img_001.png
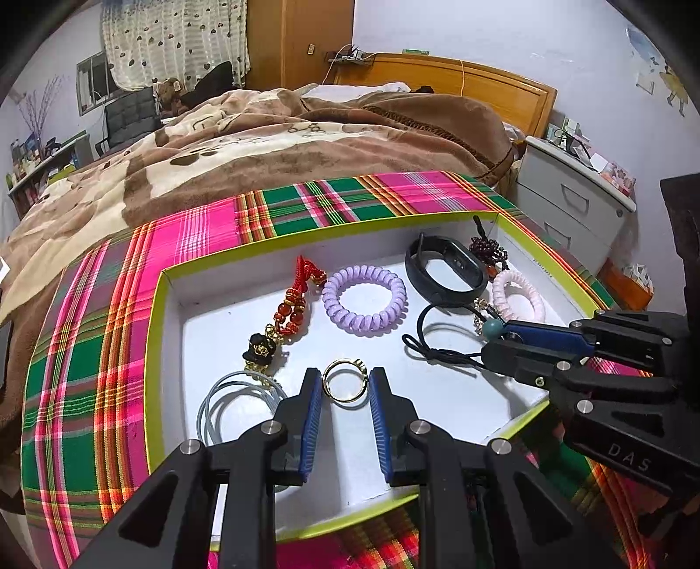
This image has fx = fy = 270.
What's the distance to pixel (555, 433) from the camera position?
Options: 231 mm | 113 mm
113 mm
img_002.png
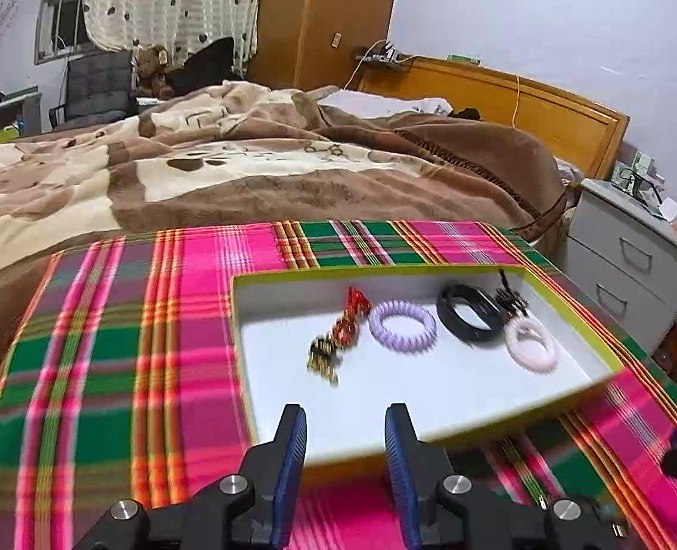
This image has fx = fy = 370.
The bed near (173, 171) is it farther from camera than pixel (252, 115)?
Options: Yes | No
No
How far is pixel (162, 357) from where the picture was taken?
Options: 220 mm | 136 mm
220 mm
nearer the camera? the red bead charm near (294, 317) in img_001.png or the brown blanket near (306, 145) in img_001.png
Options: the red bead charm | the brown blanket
the red bead charm
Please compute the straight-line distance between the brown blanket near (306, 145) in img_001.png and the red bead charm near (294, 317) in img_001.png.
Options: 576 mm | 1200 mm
576 mm
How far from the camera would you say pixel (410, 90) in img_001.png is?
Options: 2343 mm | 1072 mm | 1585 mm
1072 mm
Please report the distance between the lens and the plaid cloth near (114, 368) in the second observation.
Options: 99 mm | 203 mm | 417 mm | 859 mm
203 mm
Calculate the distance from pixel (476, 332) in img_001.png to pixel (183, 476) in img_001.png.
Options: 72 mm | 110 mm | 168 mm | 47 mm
168 mm
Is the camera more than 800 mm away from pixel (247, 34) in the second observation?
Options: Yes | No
Yes
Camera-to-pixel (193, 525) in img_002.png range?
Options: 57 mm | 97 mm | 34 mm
57 mm
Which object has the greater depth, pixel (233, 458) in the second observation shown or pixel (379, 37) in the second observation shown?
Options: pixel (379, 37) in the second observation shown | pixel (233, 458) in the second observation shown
pixel (379, 37) in the second observation shown
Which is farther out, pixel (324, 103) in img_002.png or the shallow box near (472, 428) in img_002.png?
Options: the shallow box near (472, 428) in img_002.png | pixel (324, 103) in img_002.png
pixel (324, 103) in img_002.png
